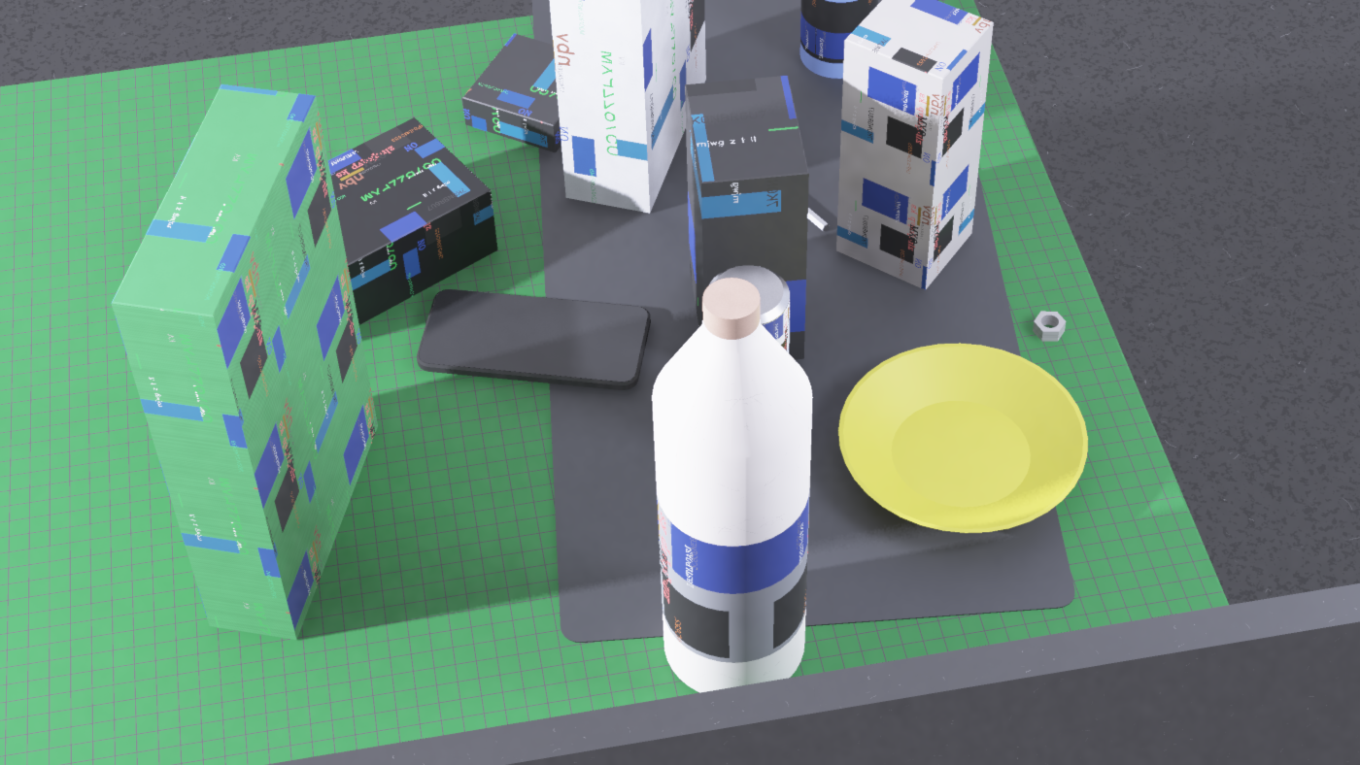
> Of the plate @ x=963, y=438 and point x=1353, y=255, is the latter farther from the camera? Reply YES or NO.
YES
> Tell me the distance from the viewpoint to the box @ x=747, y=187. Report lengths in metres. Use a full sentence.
The camera sees the box @ x=747, y=187 at a depth of 1.45m.
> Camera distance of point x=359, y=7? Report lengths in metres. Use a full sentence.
In this image, the depth of point x=359, y=7 is roughly 2.82m.
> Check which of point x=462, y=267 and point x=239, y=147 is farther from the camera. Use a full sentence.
Of point x=462, y=267 and point x=239, y=147, the camera is farther from point x=462, y=267.
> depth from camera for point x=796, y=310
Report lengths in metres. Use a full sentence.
The camera is separated from point x=796, y=310 by 1.54m.
